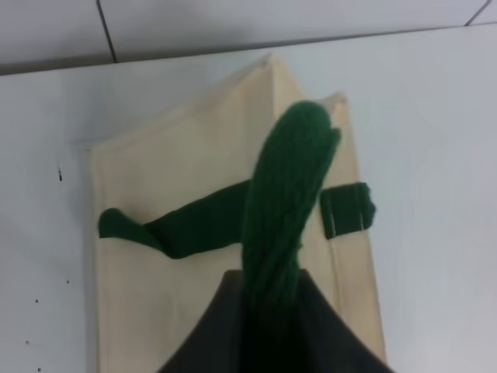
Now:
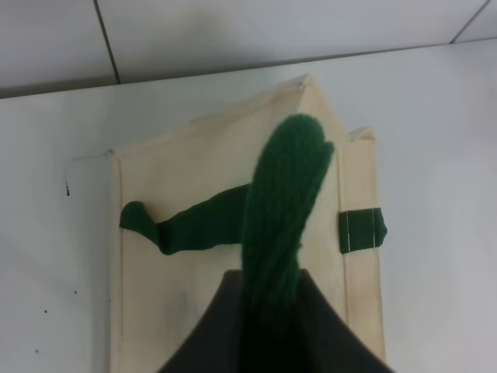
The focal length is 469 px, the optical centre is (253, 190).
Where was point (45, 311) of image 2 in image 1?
[39, 300]
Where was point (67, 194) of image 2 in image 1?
[60, 179]
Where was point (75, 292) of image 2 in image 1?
[70, 281]
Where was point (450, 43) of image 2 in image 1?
[464, 25]
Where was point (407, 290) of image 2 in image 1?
[413, 283]
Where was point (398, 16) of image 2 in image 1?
out of view
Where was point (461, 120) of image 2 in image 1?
[474, 107]
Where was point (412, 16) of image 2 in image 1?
out of view
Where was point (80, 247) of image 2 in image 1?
[75, 235]
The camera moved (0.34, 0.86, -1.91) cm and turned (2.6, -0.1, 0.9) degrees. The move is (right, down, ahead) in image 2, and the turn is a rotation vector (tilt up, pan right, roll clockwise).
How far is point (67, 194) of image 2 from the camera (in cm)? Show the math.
Match in image 1: (60, 179)
Lens distortion: small
With the camera's turn undone = (60, 179) rotated by (-2.6, 0.1, -0.9) degrees = (61, 203)
Disparity in y = 203 - 194 = 9 px, too small to triangulate
Estimated depth ≈ 45.1 cm
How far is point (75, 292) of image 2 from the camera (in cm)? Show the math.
Match in image 1: (70, 281)
Lens distortion: small
With the camera's turn undone = (70, 281) rotated by (-2.6, 0.1, -0.9) degrees = (71, 306)
Disparity in y = 306 - 292 = 14 px
Pixels from centre = 306 - 190 = 116 px
Depth = (focal length * move down - pixels from centre * move ahead) / disparity = (469 * 0.86 - 116 * (-1.91)) / 14 = (403.34 - (-221.56)) / 14 = 624.9 / 14 = 44.6 cm
